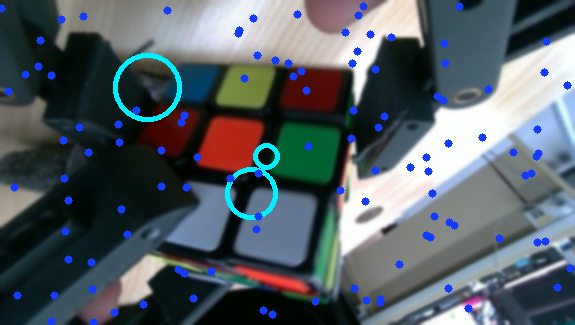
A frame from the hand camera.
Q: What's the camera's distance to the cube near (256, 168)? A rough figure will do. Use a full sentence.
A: The camera is separated from the cube near (256, 168) by 88 mm.
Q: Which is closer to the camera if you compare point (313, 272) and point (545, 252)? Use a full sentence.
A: The nearer to the camera, of point (313, 272) and point (545, 252), is point (313, 272).
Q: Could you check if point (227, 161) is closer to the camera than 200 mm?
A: Yes
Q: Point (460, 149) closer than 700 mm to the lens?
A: Yes
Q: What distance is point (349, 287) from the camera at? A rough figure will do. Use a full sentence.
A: Measured from the camera, point (349, 287) is 1825 mm away.
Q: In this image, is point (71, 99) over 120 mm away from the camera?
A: No
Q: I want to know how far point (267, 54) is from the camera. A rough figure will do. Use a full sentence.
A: The picture puts point (267, 54) at a depth of 189 mm.
